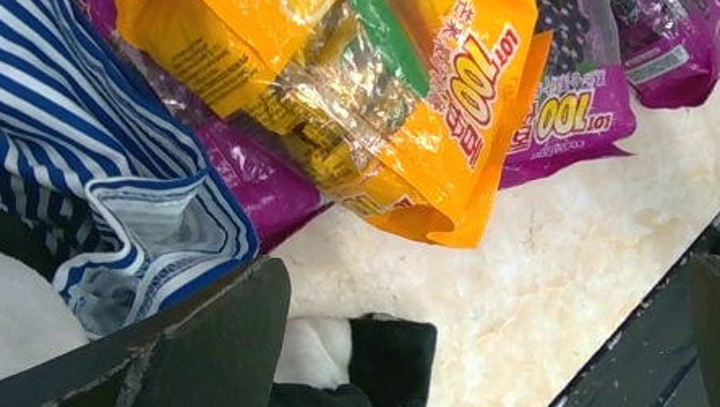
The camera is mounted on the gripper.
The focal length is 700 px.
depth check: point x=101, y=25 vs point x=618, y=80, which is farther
point x=618, y=80
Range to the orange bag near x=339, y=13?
~26.7 cm
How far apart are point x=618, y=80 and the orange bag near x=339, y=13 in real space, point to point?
~22.2 cm
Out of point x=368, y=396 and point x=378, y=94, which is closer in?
point x=378, y=94
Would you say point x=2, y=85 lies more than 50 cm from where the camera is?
no
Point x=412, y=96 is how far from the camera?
~28.0 cm
